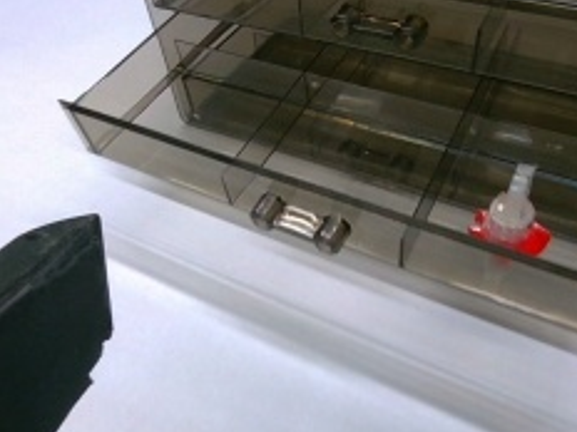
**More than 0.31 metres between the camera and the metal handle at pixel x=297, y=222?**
No.

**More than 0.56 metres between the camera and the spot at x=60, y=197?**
No.

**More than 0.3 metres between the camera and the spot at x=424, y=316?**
No.

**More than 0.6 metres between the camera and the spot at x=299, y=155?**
No.

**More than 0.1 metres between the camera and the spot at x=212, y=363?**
Yes.

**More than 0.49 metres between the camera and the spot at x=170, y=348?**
No.

